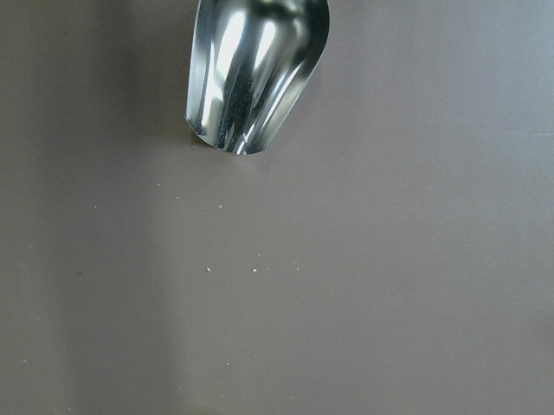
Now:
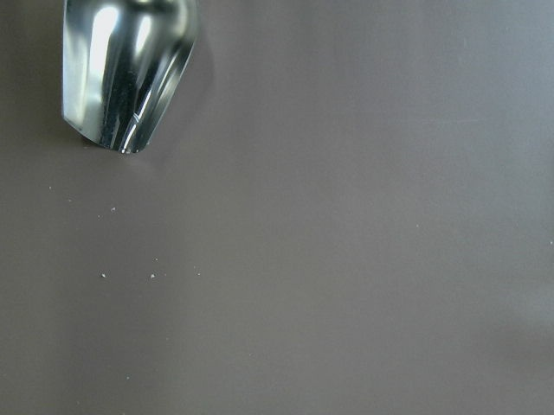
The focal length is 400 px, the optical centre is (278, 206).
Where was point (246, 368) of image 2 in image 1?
[336, 354]
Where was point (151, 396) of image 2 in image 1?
[249, 379]
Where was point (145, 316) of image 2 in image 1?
[246, 307]
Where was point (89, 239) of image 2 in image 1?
[196, 235]
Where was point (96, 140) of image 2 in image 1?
[212, 143]
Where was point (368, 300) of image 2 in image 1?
[446, 294]
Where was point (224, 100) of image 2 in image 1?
[329, 107]
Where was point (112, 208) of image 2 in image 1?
[219, 206]
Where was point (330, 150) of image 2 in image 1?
[422, 158]
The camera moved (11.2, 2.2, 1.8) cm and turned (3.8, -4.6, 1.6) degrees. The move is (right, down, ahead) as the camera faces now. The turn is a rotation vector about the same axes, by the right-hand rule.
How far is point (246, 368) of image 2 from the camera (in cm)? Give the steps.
Same point in image 1: (336, 354)
Lens distortion: small
Without the rotation = (336, 354) rotated by (-3.8, 4.6, -1.6) degrees = (376, 385)
Shift in x = 376 - 246 = 130 px
Pixels from centre = 376 - 278 = 98 px
Depth = (focal length * move right - pixels from centre * move ahead) / shift = (400 * 11.2 - 98 * 1.8) / 130 = (4480 - 176.4) / 130 = 4303.6 / 130 = 33.1 cm
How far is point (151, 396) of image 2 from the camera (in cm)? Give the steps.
Same point in image 1: (249, 379)
Lens distortion: small
Without the rotation = (249, 379) rotated by (-3.8, 4.6, -1.6) degrees = (286, 411)
Shift in x = 286 - 151 = 135 px
Pixels from centre = 286 - 278 = 8 px
Depth = (focal length * move right - pixels from centre * move ahead) / shift = (400 * 11.2 - 8 * 1.8) / 135 = (4480 - 14.4) / 135 = 4465.6 / 135 = 33.1 cm
